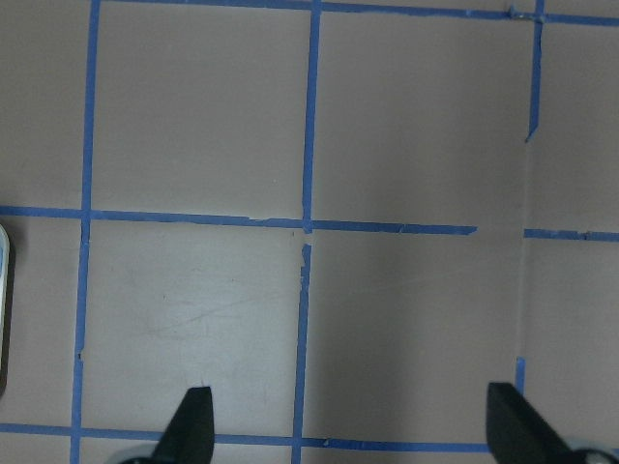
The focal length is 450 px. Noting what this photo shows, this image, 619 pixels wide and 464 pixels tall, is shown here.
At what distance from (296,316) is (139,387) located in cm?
18.7

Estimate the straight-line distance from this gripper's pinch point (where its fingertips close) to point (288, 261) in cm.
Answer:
33.2

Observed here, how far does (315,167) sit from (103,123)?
0.24 m

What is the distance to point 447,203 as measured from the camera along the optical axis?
49.0 centimetres

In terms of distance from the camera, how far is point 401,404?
491mm

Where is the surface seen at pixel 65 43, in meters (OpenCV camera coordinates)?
(-0.269, -0.207, 0.486)

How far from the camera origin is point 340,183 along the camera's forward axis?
48.9cm

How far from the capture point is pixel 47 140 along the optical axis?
19.16 inches

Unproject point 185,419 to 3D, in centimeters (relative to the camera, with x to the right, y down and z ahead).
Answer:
(-3.5, 5.1, 12.4)

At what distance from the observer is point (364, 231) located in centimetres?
49.0

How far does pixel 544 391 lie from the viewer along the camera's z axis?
0.49m

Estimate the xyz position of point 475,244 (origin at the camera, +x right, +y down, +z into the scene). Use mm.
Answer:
(178, 11, 491)

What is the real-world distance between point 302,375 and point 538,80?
0.41 m

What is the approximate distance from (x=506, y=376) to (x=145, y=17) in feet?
1.82

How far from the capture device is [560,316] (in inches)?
19.37

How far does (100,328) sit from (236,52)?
1.099 ft

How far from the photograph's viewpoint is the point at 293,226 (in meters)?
0.49

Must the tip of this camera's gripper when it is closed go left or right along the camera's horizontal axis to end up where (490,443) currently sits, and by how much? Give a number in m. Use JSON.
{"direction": "right", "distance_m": 0.044}

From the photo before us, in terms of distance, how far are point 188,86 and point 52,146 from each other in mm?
161

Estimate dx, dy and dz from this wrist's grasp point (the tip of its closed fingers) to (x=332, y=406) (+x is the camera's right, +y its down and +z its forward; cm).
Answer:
(0.9, 13.1, 33.0)

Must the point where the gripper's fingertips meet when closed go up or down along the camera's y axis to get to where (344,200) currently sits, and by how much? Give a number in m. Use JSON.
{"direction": "up", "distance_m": 0.094}

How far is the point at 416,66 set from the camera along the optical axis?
490mm
